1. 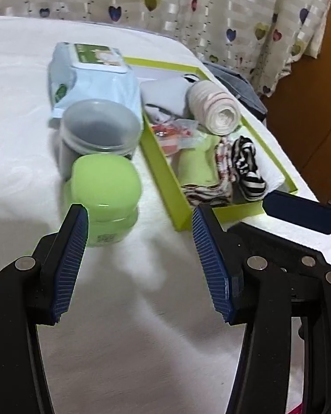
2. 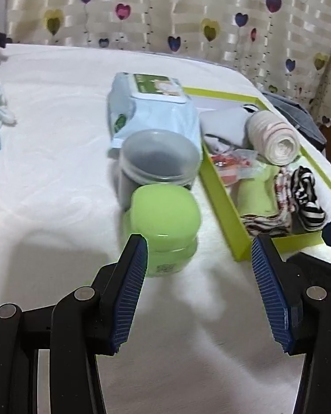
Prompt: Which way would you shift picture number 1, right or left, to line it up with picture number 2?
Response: right

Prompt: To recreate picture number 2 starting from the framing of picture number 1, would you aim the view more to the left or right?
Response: left

